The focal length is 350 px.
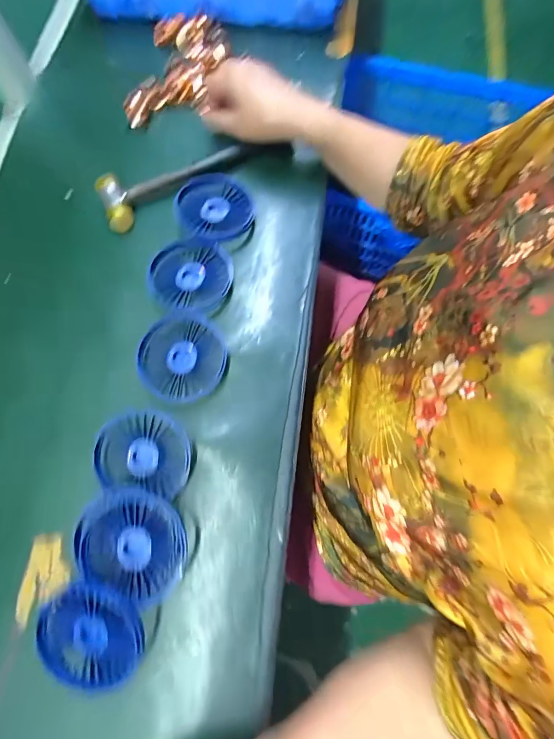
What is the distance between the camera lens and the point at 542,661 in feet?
0.548

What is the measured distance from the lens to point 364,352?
311 millimetres

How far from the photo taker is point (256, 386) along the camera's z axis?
1.180 ft

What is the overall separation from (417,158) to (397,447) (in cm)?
31.7

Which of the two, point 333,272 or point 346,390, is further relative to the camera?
point 333,272

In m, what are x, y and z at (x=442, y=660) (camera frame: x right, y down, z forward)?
(0.125, 0.220, 0.266)

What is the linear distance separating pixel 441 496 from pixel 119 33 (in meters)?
0.755

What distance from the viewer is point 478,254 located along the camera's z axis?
0.229 metres

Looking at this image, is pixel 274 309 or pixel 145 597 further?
pixel 274 309

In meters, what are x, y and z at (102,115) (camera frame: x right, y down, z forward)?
(-0.318, -0.462, 0.643)

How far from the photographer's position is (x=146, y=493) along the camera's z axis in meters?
0.312

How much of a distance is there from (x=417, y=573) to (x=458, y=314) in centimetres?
17.2

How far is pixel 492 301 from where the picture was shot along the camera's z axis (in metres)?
0.207

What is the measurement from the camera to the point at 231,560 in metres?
0.322

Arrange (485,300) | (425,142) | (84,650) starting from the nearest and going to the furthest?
(485,300) < (84,650) < (425,142)

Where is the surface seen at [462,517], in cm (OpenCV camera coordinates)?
(10.7, 8.5, 20.3)

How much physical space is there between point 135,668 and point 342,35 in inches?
30.88

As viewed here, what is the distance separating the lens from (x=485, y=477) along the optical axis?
18.7 centimetres

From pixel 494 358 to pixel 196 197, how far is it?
1.160 feet

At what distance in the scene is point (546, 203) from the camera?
0.212m

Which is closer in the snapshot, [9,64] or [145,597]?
[145,597]

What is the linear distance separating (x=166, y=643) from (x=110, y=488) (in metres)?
0.135

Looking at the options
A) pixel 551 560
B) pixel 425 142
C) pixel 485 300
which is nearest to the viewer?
pixel 551 560
